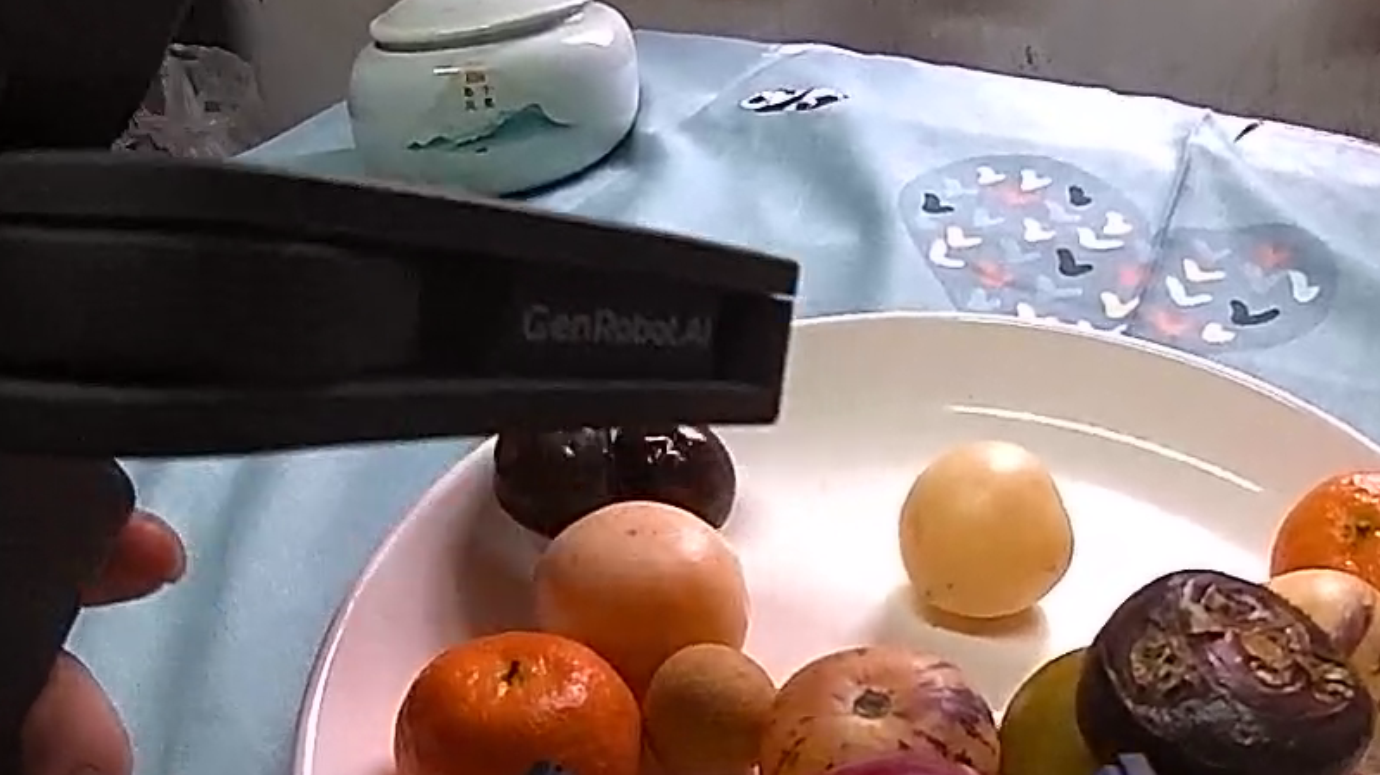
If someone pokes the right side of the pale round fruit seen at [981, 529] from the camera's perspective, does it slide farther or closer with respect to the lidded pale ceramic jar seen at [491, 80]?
closer
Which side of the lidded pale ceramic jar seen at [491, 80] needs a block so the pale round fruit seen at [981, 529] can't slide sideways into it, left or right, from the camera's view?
right
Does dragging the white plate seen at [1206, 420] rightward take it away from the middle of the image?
yes
